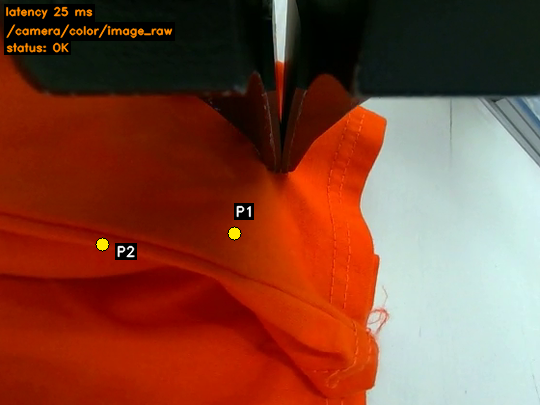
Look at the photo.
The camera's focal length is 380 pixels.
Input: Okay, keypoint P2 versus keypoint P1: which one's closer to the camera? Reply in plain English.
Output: Depth-wise, of keypoint P2 and keypoint P1, the nearer is keypoint P2.
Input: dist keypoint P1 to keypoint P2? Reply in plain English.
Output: As the crow flies, keypoint P1 to keypoint P2 is 3.9 cm.
